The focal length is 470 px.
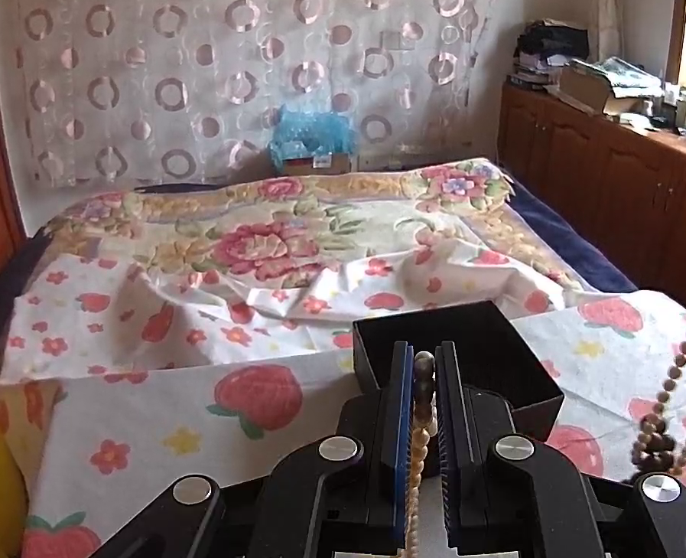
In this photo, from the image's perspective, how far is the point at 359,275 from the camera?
1051 millimetres

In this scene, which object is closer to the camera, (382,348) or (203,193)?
(382,348)

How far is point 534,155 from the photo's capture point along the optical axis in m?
2.03

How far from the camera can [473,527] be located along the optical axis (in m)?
0.06

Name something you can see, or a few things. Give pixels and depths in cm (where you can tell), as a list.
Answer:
- thin pearl necklace (413, 491)
- strawberry-print bedspread (196, 422): 36.7 cm
- black open box (525, 369): 35.1 cm

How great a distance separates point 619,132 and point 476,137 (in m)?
0.89

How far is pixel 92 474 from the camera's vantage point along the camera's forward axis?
314mm

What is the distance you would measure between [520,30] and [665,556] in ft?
8.17

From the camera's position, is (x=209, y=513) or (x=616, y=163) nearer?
(x=209, y=513)

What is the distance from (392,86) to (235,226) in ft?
3.92

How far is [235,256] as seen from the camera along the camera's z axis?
1.14 m

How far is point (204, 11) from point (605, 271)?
5.927 ft

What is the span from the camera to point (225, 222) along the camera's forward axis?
50.88 inches

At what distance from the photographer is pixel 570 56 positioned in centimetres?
184.6

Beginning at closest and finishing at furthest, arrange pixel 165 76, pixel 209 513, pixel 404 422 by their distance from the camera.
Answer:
1. pixel 209 513
2. pixel 404 422
3. pixel 165 76

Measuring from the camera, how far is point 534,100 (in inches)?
76.61

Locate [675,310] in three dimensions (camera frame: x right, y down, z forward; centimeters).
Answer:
(39.3, 4.6, 46.1)

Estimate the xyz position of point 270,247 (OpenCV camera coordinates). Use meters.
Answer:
(-0.185, -0.077, 1.182)
